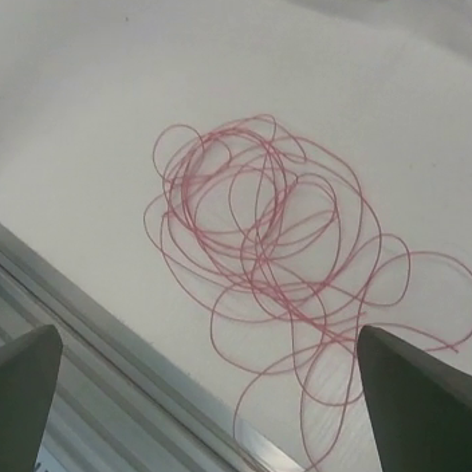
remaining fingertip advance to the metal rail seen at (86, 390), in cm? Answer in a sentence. Moving straight along its axis, the tool tip reaches the level of the metal rail seen at (86, 390) after 13.6 centimetres.
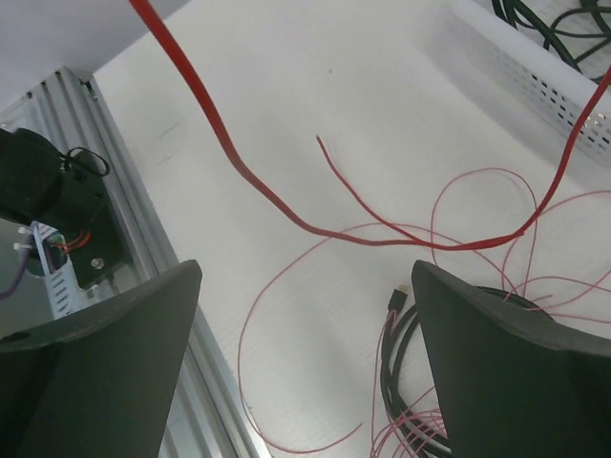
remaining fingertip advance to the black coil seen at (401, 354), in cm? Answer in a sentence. Moving straight along its axis, the tool tip reaches the level of the black coil seen at (401, 354) after 3.6 centimetres.
